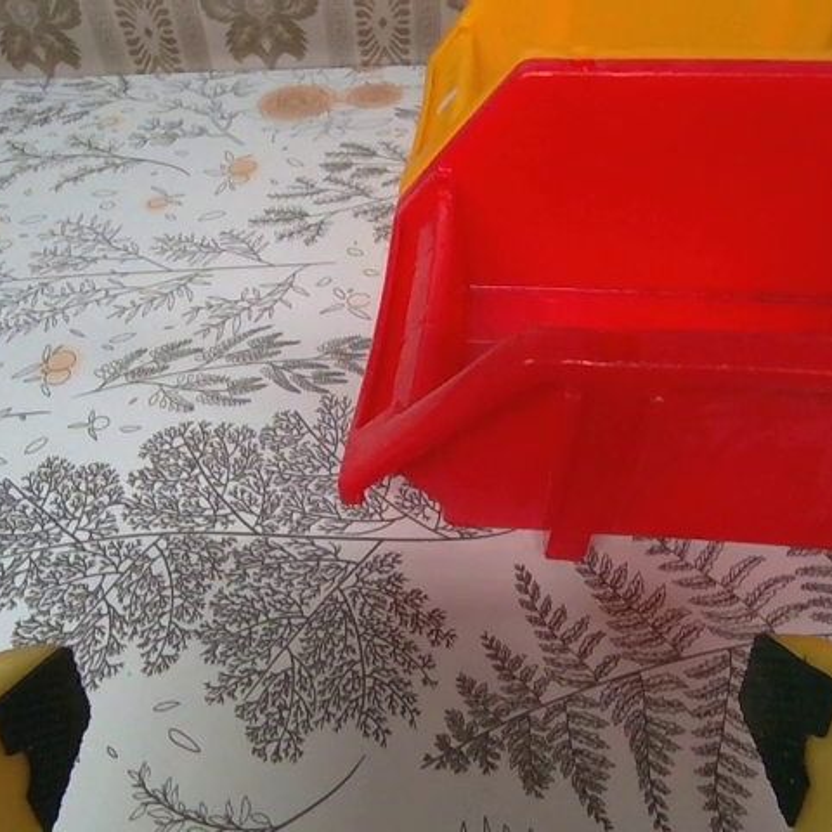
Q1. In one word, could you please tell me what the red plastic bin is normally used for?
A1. Storage

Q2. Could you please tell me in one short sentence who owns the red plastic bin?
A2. I can't tell from the photo who owns it.

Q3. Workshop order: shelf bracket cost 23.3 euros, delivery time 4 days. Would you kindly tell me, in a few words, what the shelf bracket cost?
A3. 23.3 euros

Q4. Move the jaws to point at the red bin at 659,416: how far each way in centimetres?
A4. right by 4.9 centimeters, up by 1.5 centimeters

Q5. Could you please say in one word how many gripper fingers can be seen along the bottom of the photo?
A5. Two

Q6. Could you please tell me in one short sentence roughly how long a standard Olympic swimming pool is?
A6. A standard Olympic swimming pool is 50 metres long.

